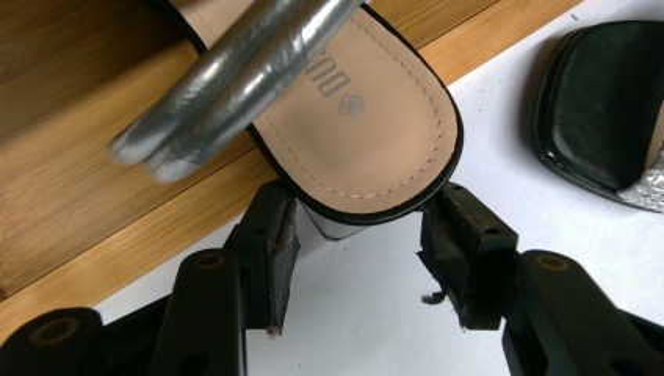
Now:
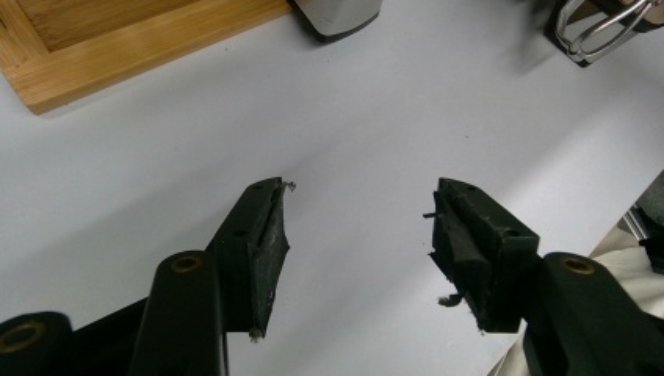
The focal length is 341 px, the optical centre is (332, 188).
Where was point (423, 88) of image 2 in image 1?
hidden
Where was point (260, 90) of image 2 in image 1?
hidden
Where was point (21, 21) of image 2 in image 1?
out of view
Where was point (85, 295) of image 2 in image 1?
out of view
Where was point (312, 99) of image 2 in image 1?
[318, 308]
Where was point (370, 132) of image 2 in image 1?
[400, 350]
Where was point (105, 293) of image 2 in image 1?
out of view
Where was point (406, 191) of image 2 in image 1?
out of view
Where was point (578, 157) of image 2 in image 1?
out of view
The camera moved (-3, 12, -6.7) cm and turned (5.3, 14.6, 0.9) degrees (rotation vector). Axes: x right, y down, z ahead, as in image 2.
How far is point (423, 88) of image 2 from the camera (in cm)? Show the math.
Match in image 1: hidden, so can't triangulate
Estimated depth ≈ 23.1 cm
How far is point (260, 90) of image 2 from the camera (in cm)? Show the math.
Match in image 1: hidden, so can't triangulate
Estimated depth ≈ 19.5 cm
